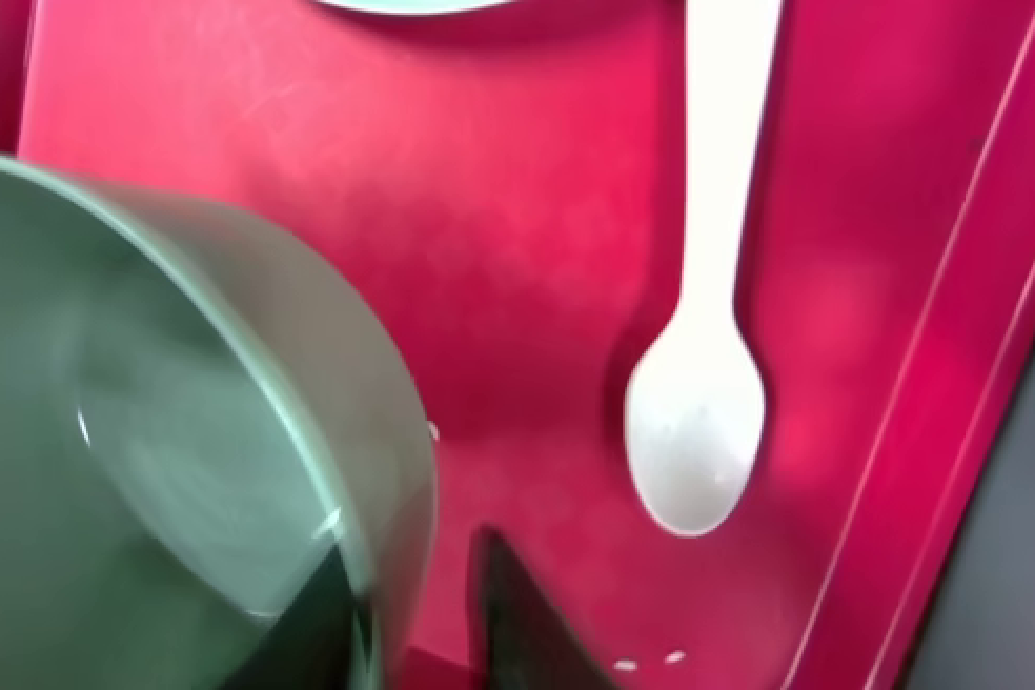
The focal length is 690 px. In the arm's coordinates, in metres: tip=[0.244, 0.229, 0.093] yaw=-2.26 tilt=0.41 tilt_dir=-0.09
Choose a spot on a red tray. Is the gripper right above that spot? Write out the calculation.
Red tray: pixel (457, 144)
Spot straight below the gripper: (419, 559)
Gap right in the image ≈ -0.015 m (measured in the arm's xy plane; from this camera angle, the point appears right of the landing spot)
Gap up in the image ≈ 0.072 m
Image right, in the arm's axes = (cos(yaw), sin(yaw)) = (cos(-2.26), sin(-2.26)) = (-0.636, -0.772)
Image up, in the arm's axes = (-sin(yaw), cos(yaw)) = (0.772, -0.636)
Move = gap right × image right + gap up × image up = -0.015 × (-0.636, -0.772) + 0.072 × (0.772, -0.636) = (0.065, -0.034) m
New position = tip + move = (0.244, 0.229) + (0.065, -0.034) = (0.309, 0.195) m
Distance to move = √(0.065² + (-0.034)²) = 0.073 m
Lined up (within 0.02 m)? 0.073 ≥ 0.02, so no
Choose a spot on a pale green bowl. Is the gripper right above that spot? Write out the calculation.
Pale green bowl: pixel (135, 362)
Spot straight below the gripper: (419, 559)
Gap right in the image ≈ -0.071 m
Gap up in the image ≈ 0.019 m
Image right, in the arm's axes = (cos(yaw), sin(yaw)) = (cos(-2.26), sin(-2.26)) = (-0.636, -0.772)
Image up, in the arm's axes = (-sin(yaw), cos(yaw)) = (0.772, -0.636)
Move = gap right × image right + gap up × image up = -0.071 × (-0.636, -0.772) + 0.019 × (0.772, -0.636) = (0.060, 0.043) m
New position = tip + move = (0.244, 0.229) + (0.060, 0.043) = (0.304, 0.272) m
Distance to move = √(0.060² + 0.043²) = 0.074 m
Lined up (within 0.02 m)? 0.074 ≥ 0.02, so no
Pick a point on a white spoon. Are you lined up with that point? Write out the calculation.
White spoon: pixel (695, 386)
Spot straight below the gripper: (419, 559)
Gap right in the image ≈ 0.048 m
Gap up in the image ≈ 0.010 m
Image right, in the arm's axes = (cos(yaw), sin(yaw)) = (cos(-2.26), sin(-2.26)) = (-0.636, -0.772)
Image up, in the arm's axes = (-sin(yaw), cos(yaw)) = (0.772, -0.636)
Move = gap right × image right + gap up × image up = 0.048 × (-0.636, -0.772) + 0.010 × (0.772, -0.636) = (-0.023, -0.043) m
New position = tip + move = (0.244, 0.229) + (-0.023, -0.043) = (0.221, 0.186) m
Distance to move = √((-0.023)² + (-0.043)²) = 0.049 m
Lined up (within 0.02 m)? 0.049 ≥ 0.02, so no
